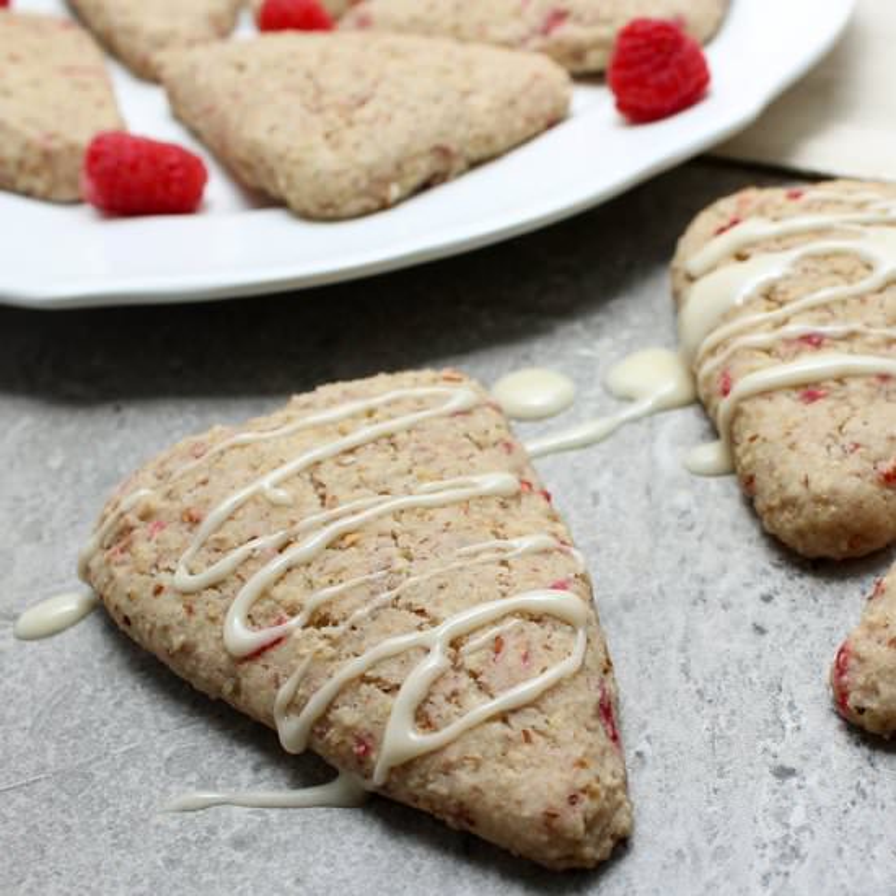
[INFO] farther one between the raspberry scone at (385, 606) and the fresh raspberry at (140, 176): The fresh raspberry
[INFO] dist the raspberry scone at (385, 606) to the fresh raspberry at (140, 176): 13 centimeters
